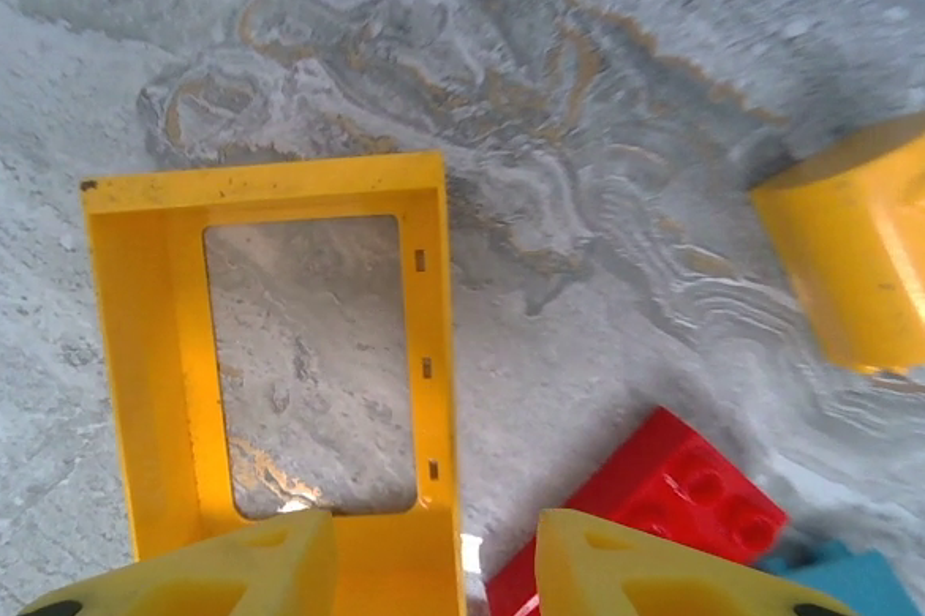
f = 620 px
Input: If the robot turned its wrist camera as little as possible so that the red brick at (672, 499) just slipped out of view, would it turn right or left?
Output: left
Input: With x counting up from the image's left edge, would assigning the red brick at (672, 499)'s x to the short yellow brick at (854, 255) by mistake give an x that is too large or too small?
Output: too small
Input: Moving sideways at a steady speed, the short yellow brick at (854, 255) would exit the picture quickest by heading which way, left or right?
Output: right
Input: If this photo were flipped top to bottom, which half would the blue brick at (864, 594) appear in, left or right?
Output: right
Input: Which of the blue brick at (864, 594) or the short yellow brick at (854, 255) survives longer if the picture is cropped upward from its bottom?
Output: the short yellow brick
